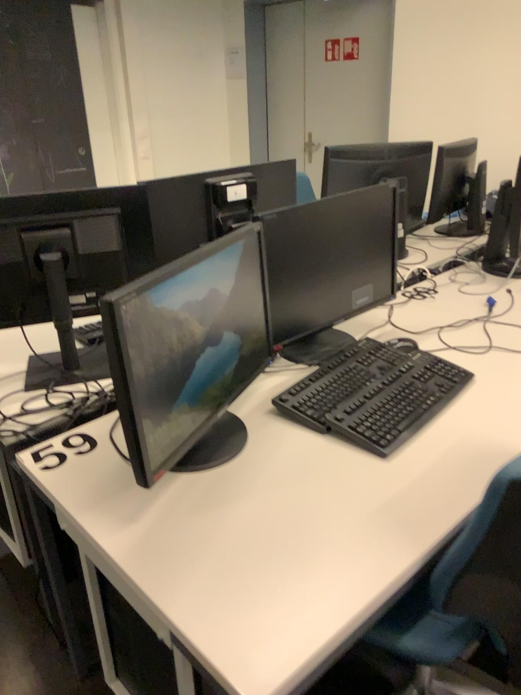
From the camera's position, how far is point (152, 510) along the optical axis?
1.09 metres

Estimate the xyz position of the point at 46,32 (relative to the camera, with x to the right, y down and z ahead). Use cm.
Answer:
(-139, -201, 377)

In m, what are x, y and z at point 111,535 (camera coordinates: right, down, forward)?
(-0.27, 0.35, 1.03)

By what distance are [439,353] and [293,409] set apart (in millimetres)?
553

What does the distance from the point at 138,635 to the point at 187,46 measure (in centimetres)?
429

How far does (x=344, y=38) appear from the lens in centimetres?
398

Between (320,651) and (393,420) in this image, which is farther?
(393,420)

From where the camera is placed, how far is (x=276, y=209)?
61.9 inches

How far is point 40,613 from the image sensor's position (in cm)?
177

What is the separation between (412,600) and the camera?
111 centimetres

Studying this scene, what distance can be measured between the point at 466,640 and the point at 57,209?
138cm

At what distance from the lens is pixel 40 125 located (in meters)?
3.90

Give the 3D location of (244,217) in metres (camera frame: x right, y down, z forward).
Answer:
(-0.05, -0.38, 1.78)

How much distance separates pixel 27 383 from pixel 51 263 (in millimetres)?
334

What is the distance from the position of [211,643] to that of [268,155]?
444cm

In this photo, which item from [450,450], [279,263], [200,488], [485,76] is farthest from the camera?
[485,76]

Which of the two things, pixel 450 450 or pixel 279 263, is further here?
pixel 279 263

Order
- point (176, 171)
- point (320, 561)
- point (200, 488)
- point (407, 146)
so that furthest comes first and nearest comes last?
point (176, 171), point (407, 146), point (200, 488), point (320, 561)

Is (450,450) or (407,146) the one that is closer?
(450,450)

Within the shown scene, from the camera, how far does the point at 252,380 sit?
1461mm

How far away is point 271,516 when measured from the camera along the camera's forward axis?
107 cm

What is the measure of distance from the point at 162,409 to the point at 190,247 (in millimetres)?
801

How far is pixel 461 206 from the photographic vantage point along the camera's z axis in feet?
9.20
